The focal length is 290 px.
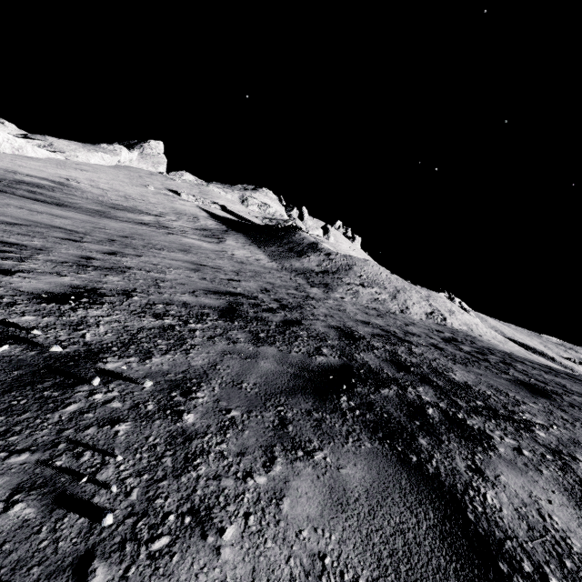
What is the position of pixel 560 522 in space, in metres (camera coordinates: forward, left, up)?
(1.57, -1.45, -1.25)

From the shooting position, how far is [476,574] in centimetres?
116

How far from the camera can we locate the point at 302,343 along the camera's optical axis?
398cm

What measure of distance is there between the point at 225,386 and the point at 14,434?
1186 millimetres

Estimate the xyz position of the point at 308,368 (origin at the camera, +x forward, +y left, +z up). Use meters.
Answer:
(3.02, -0.18, -0.81)

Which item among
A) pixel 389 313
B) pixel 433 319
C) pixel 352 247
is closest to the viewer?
pixel 389 313

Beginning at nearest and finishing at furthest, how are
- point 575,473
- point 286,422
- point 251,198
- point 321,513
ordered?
1. point 321,513
2. point 286,422
3. point 575,473
4. point 251,198

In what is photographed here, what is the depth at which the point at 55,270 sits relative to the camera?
4.17 m

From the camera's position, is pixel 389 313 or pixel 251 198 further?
pixel 251 198

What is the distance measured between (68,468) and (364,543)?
123cm

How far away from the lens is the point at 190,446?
148cm

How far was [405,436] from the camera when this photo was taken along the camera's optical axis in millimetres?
2062

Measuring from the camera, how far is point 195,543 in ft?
3.30

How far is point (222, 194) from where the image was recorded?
159 feet

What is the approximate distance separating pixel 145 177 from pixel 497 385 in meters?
41.9

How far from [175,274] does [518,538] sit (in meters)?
6.78

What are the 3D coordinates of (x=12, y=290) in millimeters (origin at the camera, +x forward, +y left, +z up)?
(3016, 2888, 5)

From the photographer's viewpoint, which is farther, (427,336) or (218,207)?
(218,207)

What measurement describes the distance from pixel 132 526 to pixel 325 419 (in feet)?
4.28

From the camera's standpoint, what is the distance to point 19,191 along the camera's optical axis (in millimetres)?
13695

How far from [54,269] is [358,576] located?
500 centimetres

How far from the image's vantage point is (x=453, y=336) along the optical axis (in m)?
12.3

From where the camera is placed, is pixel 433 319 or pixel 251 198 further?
pixel 251 198
